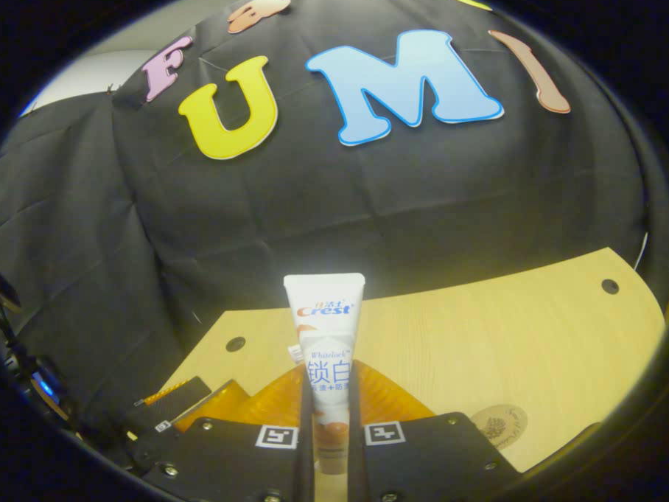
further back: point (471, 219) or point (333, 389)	Point (471, 219).
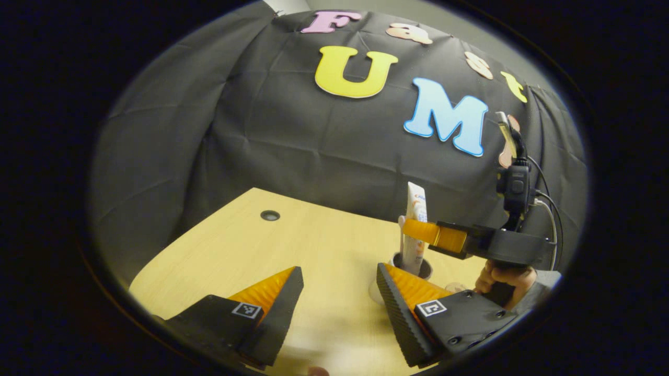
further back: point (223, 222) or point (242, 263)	Point (223, 222).
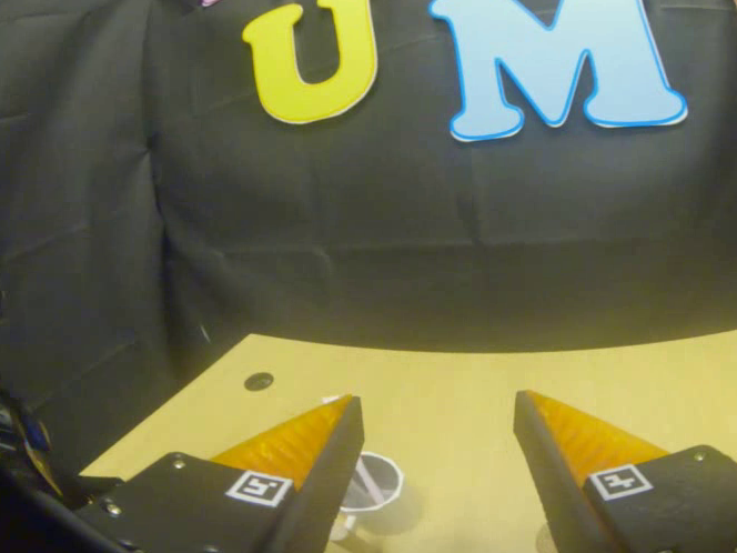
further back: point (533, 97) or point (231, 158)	Point (231, 158).
